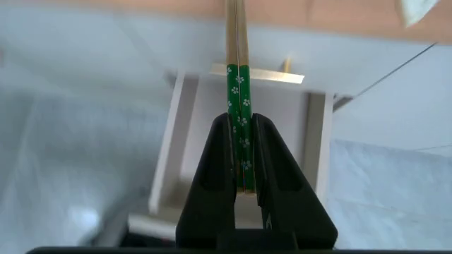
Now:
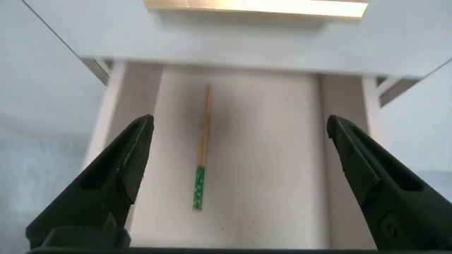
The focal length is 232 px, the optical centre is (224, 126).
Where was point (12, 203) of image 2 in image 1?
[86, 148]
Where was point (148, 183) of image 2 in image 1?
[192, 142]
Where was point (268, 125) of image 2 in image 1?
[271, 110]
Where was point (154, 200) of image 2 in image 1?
[196, 153]
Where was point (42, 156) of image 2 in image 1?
[103, 116]
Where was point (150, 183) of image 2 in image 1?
[193, 143]
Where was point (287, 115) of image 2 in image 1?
[285, 104]
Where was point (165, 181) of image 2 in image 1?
[203, 142]
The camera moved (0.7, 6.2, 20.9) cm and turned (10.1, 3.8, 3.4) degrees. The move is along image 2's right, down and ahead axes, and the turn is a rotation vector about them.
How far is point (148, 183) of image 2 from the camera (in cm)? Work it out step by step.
Same point in image 1: (192, 142)
Lens distortion: small
Corrected for the turn = (192, 142) rotated by (-10.1, -3.8, -3.4) degrees = (177, 187)
Parallax in x = 177 - 148 = 29 px
Pixels from centre = 177 - 224 = -47 px
Depth = (focal length × move right - pixels from centre × move ahead) / parallax = (232 × 0.7 - (-47) × 20.9) / 29 = (162.4 - (-982.3)) / 29 = 1144.7 / 29 = 39.5 cm
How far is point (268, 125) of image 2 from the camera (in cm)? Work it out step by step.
Same point in image 1: (271, 110)
Lens distortion: small
Corrected for the turn = (271, 110) rotated by (-10.1, -3.8, -3.4) degrees = (255, 149)
Parallax in y = 149 - 125 = 24 px
Pixels from centre = 149 - 126 = 23 px
Depth = (focal length × move down - pixels from centre × move ahead) / parallax = (232 × 6.2 - 23 × 20.9) / 24 = (1438.4 - 480.7) / 24 = 957.7 / 24 = 39.9 cm
